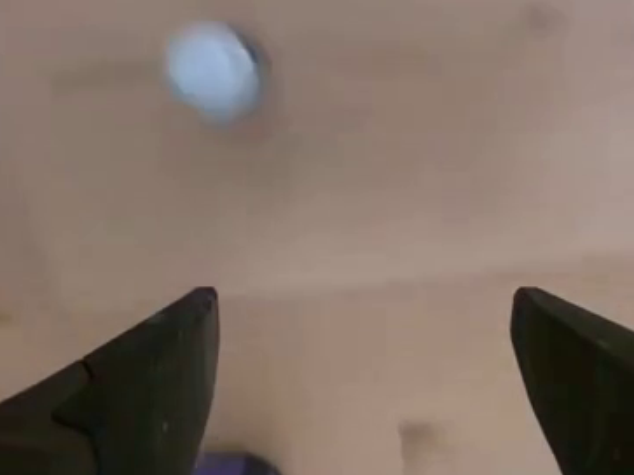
- Hey, which is nearer the camera, the small white-capped bottle at (x=213, y=70) or the spot at pixel (x=35, y=105)?
A: the spot at pixel (x=35, y=105) B: the small white-capped bottle at (x=213, y=70)
- B
- Hey, which is nearer the camera, the spot at pixel (x=379, y=465) or the spot at pixel (x=528, y=306)?
A: the spot at pixel (x=528, y=306) B: the spot at pixel (x=379, y=465)
- A
- Depth estimate for the spot at pixel (x=357, y=320), please.
A: 12.8 in B: 51.9 in C: 6.4 in D: 25.8 in
- C
- Not the pixel distance, the real one: how far is the small white-capped bottle at (x=213, y=70) from the spot at pixel (x=528, y=306)?
A: 2.9 in B: 5.6 in C: 10.9 in D: 1.5 in
- A
- So how far is the spot at pixel (x=35, y=105) from the spot at pixel (x=357, y=320)?
A: 1.0 in B: 4.1 in C: 8.3 in D: 2.0 in
- B
- I'd like to know the distance between the spot at pixel (x=472, y=233) and the spot at pixel (x=379, y=465).
A: 3.1 in B: 1.9 in
- A
- what is distance of the spot at pixel (x=364, y=219) to the camera
A: 10.6 in B: 18.5 in C: 6.0 in
- C
